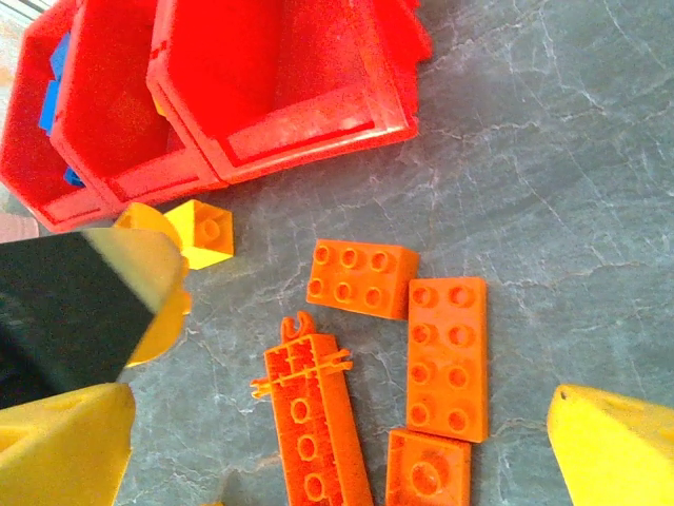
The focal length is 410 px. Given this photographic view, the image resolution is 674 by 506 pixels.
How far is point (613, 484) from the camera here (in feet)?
0.240

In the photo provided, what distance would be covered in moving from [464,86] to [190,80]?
0.465 feet

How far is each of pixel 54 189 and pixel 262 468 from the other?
320 millimetres

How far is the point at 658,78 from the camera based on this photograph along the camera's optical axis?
152 mm

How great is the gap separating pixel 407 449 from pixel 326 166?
15.2 cm

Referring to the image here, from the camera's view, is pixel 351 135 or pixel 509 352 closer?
pixel 509 352

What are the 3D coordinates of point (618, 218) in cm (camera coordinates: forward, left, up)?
(15.1, -10.3, 1.1)

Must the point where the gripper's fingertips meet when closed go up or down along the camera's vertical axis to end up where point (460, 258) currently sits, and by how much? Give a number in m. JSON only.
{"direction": "up", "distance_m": 0.031}

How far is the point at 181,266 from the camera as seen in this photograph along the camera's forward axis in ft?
0.513

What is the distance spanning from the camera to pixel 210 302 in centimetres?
27.5

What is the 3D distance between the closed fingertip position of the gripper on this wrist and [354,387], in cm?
11.3

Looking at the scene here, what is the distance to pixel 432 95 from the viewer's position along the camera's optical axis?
0.678 feet

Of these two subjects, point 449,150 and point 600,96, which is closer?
point 600,96

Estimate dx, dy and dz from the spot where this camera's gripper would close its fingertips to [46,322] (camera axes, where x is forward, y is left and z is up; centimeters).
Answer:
(1.7, 8.0, 1.6)

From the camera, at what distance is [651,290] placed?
14.2 cm

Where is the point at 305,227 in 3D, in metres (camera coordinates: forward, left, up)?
(0.239, 0.020, 0.013)

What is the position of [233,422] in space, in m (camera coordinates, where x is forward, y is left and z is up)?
(0.243, 0.064, -0.102)

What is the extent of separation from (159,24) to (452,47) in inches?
6.08

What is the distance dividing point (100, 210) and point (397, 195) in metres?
0.243

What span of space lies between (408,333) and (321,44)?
18.6 centimetres

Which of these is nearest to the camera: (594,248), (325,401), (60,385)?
(60,385)

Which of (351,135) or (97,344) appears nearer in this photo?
(97,344)

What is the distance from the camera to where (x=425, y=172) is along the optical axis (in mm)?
201

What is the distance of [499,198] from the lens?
0.583ft

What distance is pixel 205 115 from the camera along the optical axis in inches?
8.80

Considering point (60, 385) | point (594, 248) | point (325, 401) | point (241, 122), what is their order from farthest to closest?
1. point (241, 122)
2. point (325, 401)
3. point (594, 248)
4. point (60, 385)

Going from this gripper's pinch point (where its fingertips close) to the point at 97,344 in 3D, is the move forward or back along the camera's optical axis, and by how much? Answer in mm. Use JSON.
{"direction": "forward", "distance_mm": 21}
